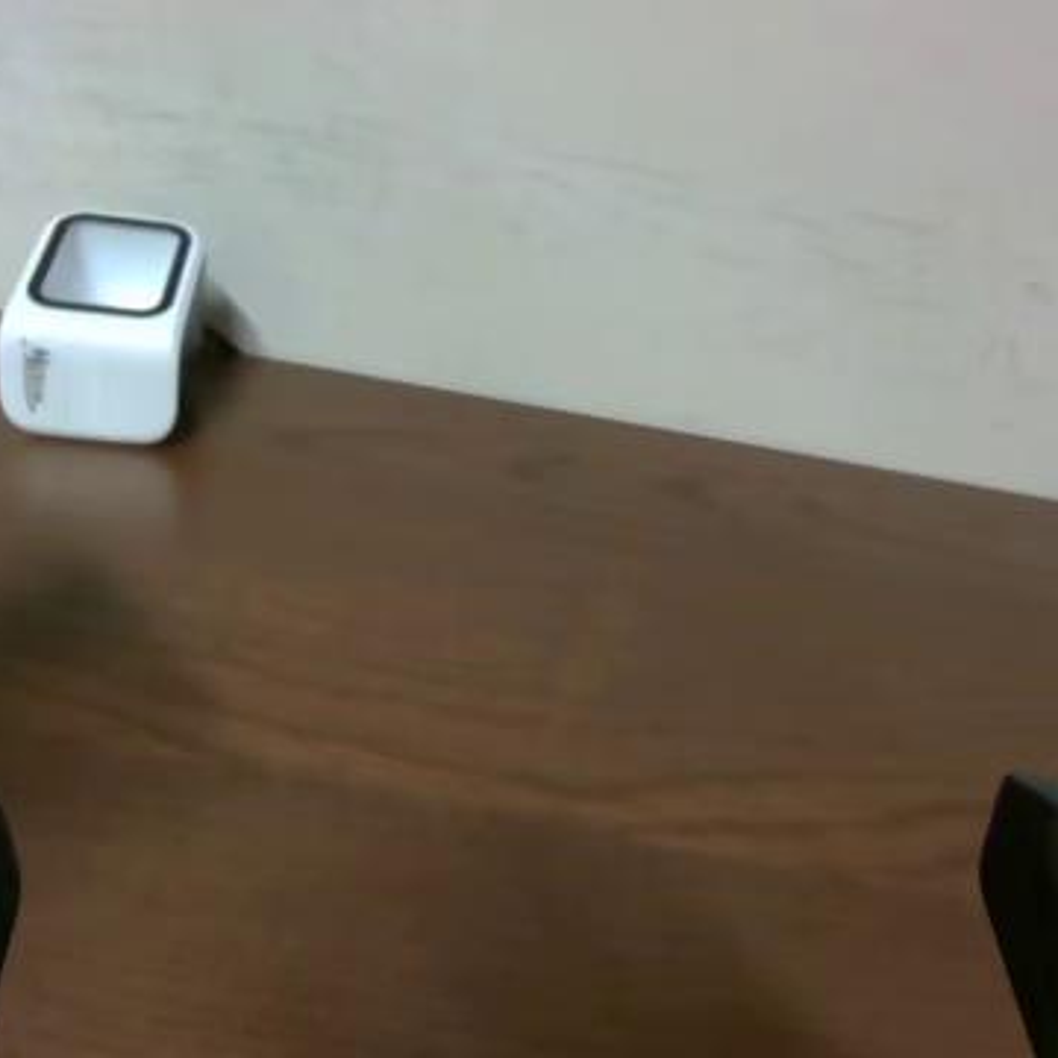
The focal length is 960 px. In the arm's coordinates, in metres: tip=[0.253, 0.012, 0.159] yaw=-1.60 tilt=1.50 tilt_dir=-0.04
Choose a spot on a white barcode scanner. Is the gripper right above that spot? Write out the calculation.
White barcode scanner: at (101, 321)
Spot straight below the gripper: below the image
Offset right in the image ≈ -0.180 m
Offset up in the image ≈ 0.380 m
Image right, in the arm's axes = (cos(yaw), sin(yaw)) = (cos(-1.60), sin(-1.60)) = (-0.029, -1.000)
Image up, in the arm's axes = (-sin(yaw), cos(yaw)) = (1.000, -0.029)
Move = offset right · image right + offset up · image up = -0.180 · (-0.029, -1.000) + 0.380 · (1.000, -0.029) = (0.385, 0.169) m
New position = tip + move = (0.253, 0.012) + (0.385, 0.169) = (0.638, 0.181) m
Length of the move = √(0.385² + 0.169²) = 0.420 m
Lined up (within 0.02 m)? 0.420 ≥ 0.02, so no
